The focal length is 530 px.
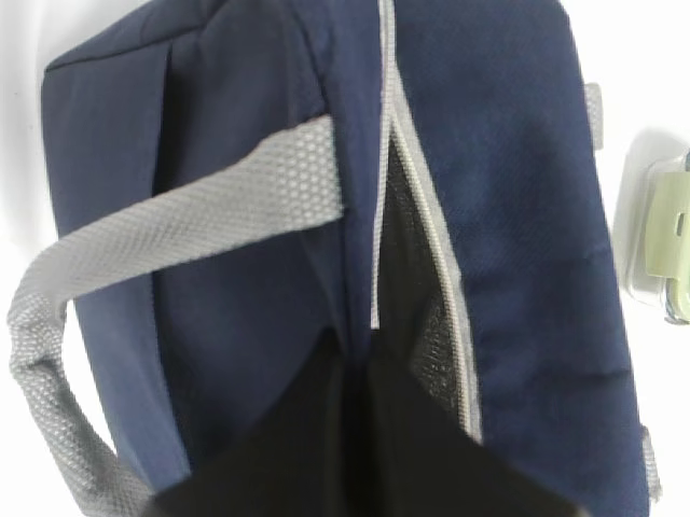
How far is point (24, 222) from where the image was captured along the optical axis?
0.288 m

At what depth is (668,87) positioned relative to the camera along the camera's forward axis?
1.477 ft

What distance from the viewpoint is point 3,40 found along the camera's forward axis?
280 millimetres

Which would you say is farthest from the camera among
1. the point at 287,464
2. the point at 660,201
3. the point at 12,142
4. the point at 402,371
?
the point at 660,201

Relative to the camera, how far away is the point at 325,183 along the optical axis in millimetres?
105

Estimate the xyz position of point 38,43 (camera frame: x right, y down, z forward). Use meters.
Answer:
(-0.165, -0.106, 0.287)

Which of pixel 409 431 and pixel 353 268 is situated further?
pixel 353 268

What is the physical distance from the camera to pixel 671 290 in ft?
1.331

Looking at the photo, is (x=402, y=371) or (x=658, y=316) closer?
(x=402, y=371)

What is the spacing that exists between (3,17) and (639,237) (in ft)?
1.527

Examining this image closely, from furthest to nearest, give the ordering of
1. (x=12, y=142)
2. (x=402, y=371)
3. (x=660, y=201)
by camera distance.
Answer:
(x=660, y=201) > (x=12, y=142) > (x=402, y=371)

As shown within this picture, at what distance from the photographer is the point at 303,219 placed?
0.106 metres

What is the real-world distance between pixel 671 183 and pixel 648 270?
0.228 ft

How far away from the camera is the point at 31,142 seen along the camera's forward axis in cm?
28.8

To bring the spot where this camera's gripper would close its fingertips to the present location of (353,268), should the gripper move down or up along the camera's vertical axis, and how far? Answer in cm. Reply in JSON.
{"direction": "up", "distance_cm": 2.6}

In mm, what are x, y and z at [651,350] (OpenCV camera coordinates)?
(285, 102, 497)

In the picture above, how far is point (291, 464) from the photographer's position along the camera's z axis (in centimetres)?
6.6

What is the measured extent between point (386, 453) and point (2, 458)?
0.301m

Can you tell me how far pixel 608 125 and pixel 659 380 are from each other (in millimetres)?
252

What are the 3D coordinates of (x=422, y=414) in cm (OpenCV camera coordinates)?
(1.2, 2.7, 8.2)

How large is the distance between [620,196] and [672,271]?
7.2 cm

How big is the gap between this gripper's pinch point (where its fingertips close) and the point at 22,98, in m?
0.263

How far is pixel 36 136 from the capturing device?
0.288m

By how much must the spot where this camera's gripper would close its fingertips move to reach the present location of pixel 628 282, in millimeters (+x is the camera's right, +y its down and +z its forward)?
(234, 3, 326)

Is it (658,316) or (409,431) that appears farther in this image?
(658,316)

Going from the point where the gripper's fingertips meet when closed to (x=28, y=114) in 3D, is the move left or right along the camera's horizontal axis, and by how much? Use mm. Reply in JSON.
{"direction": "left", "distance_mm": 172}
